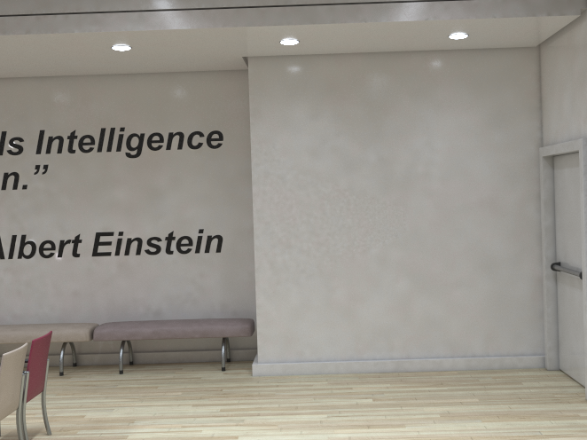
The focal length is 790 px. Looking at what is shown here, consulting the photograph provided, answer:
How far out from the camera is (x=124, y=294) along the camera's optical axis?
9610 mm

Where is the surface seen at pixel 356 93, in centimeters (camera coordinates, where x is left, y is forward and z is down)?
(-69, 860, -139)

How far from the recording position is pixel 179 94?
952 cm

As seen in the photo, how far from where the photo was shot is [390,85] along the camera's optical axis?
8583 mm

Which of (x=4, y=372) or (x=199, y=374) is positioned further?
(x=199, y=374)

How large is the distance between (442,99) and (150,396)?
439cm

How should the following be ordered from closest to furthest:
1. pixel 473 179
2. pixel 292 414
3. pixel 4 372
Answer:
1. pixel 4 372
2. pixel 292 414
3. pixel 473 179

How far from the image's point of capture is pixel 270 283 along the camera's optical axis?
8.70 meters

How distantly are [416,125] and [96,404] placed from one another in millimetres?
4405

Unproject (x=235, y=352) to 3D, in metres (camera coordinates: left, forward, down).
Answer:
(0.70, 9.52, 1.60)

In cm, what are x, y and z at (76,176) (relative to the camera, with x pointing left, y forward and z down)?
(263, 959, -52)

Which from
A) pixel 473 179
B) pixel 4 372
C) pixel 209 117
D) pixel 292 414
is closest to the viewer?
pixel 4 372

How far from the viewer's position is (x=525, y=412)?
22.5 ft

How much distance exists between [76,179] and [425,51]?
4413mm

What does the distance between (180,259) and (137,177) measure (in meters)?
1.11

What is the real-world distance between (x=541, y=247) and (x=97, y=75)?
5.57m

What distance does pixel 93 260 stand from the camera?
9.61 metres

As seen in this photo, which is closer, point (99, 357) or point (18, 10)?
point (18, 10)

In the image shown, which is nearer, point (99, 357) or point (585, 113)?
point (585, 113)

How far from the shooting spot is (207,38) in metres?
7.55

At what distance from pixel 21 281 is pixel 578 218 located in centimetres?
646

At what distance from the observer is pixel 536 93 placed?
8.53 meters

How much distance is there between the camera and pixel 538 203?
8563 millimetres
